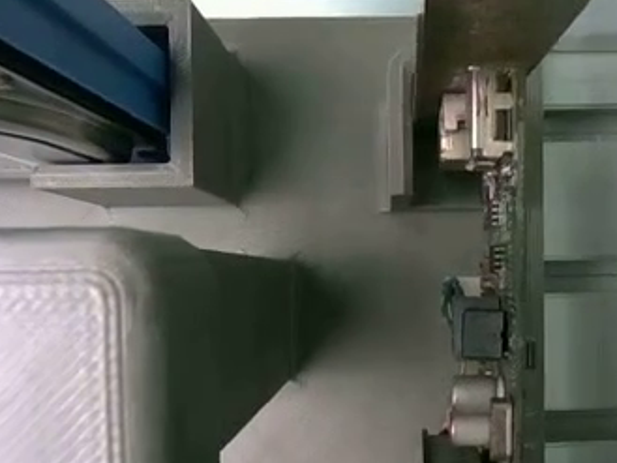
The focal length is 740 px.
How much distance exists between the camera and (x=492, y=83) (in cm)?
11.0

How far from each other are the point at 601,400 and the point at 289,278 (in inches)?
3.45

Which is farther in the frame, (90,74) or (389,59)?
(389,59)

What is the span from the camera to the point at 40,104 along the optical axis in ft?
0.400

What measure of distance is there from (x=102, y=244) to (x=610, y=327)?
164 mm

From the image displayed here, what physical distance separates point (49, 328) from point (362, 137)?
0.476 ft

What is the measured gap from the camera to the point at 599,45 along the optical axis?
188mm

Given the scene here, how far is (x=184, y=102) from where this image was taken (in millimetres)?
155

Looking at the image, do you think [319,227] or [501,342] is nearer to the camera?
[501,342]

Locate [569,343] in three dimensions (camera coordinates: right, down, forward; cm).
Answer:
(6.9, 2.9, 18.6)

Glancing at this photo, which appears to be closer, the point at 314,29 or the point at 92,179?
the point at 92,179

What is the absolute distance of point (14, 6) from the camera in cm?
10.0

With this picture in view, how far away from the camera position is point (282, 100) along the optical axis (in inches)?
7.60

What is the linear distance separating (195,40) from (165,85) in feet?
0.038

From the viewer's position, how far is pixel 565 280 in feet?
0.614

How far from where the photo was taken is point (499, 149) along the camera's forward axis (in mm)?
113

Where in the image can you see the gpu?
(488,209)

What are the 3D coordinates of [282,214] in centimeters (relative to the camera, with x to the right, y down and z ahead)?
(-0.6, -0.4, 19.2)
